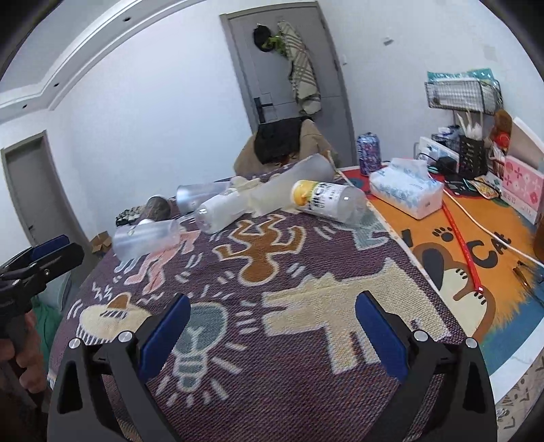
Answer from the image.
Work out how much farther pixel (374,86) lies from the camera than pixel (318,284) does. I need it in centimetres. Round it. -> 74 centimeters
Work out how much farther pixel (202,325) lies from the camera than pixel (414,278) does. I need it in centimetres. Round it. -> 3 centimeters
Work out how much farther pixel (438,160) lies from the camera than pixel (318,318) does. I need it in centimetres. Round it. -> 23 centimeters
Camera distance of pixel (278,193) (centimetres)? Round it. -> 43 centimeters
